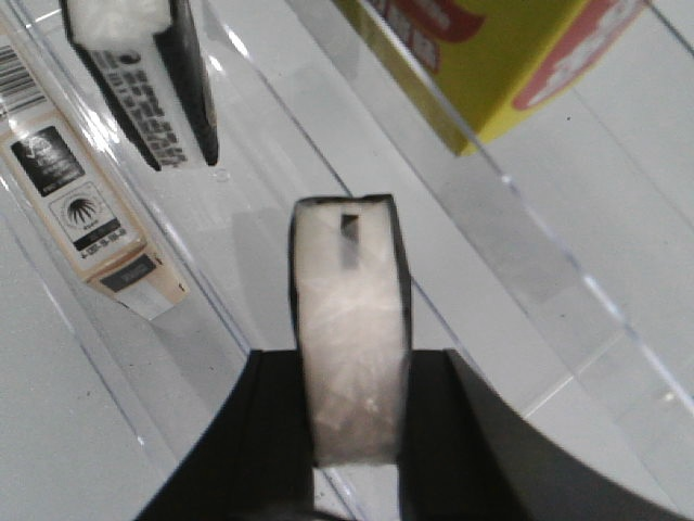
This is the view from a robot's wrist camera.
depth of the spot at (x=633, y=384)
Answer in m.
about 0.13 m
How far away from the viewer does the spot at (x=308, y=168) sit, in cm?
about 28 cm
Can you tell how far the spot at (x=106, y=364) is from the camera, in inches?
about 10 in
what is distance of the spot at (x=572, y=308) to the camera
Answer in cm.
about 13 cm
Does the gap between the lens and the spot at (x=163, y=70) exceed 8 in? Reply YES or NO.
NO
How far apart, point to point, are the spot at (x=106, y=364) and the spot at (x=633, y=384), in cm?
about 21 cm
